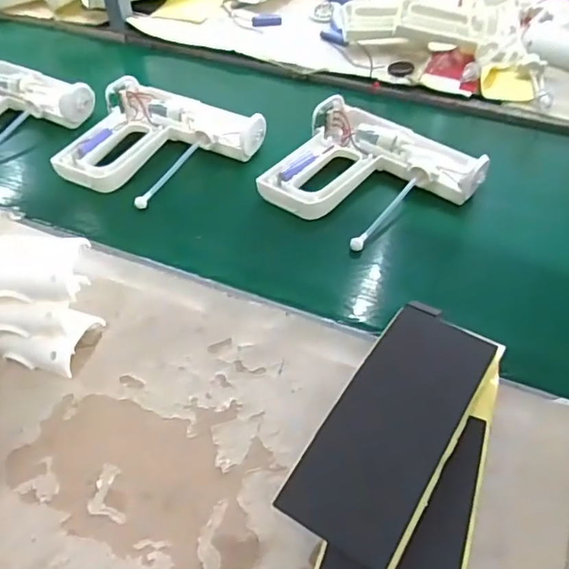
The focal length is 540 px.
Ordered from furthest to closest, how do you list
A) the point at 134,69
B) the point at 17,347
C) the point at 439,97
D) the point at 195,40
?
1. the point at 134,69
2. the point at 195,40
3. the point at 439,97
4. the point at 17,347

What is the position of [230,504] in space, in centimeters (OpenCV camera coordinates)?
(-4.1, 16.9, 41.6)

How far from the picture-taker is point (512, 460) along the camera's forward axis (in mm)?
422

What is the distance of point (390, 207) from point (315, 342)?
7.94 inches

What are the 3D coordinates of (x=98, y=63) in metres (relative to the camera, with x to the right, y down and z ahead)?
(-0.325, -0.386, 0.943)

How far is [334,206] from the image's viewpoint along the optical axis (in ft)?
2.022

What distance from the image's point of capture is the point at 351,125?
0.693 m

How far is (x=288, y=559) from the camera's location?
0.391 meters

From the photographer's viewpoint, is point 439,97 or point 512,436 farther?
point 439,97

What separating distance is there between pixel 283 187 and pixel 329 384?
257mm

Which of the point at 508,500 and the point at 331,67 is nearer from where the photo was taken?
the point at 508,500

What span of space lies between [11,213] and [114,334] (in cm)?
22.5

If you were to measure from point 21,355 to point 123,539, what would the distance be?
0.192 metres

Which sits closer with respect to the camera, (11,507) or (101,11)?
(11,507)

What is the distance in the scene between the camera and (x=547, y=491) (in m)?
0.409

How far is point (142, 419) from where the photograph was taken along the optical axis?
18.18 inches

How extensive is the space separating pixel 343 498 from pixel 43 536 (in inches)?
8.98

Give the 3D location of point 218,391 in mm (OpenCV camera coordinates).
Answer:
(-58, 93, 473)

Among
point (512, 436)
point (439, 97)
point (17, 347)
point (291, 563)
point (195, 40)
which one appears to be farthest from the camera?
point (195, 40)

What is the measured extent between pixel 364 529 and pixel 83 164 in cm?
52.3

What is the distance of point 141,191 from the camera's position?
652mm

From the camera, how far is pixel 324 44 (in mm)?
828

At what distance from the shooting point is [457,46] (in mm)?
808
